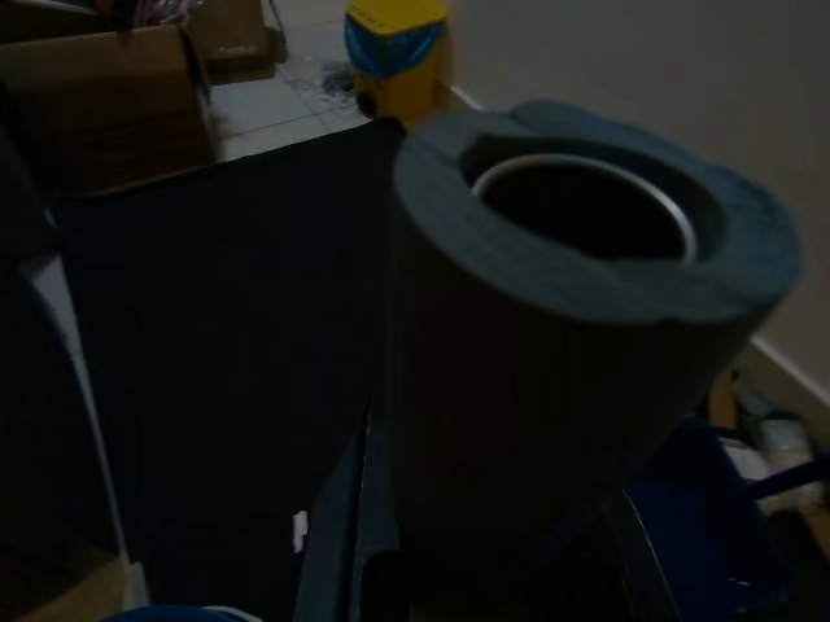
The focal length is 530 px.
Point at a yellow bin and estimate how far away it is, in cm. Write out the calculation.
Pixel: (393, 35)
Edges: (350, 59), (437, 59)
Size in pixels = 437 − 350 = 87 px
True size ≈ 21.5 cm
Distance = focal length × true size / size in pixels = 530 × 21.5 / 87 = 131.0 cm
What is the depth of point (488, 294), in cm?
4.3
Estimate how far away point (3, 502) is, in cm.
48.9
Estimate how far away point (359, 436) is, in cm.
8.8
